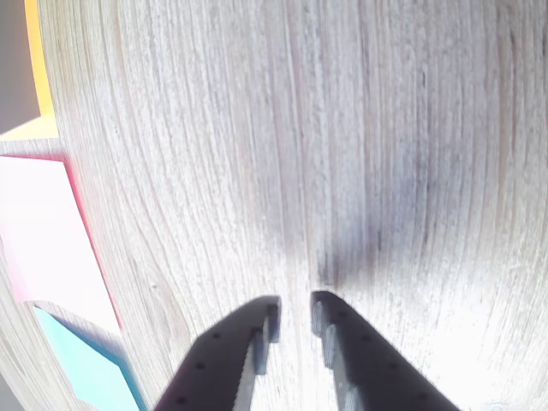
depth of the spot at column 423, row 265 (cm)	10.5
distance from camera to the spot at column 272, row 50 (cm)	9.5
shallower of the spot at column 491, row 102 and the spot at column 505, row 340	spot at column 491, row 102
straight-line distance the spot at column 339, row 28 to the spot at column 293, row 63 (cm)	2.2
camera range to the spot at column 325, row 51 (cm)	9.0
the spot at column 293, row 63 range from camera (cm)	9.4
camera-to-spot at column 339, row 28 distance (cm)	8.6
